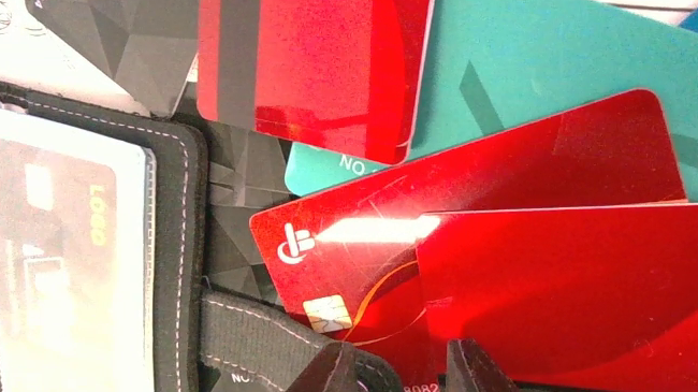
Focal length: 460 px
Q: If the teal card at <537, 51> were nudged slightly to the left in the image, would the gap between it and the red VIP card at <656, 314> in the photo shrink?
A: no
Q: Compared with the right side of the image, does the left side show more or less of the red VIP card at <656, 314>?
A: less
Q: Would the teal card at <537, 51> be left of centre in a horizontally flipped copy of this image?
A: yes
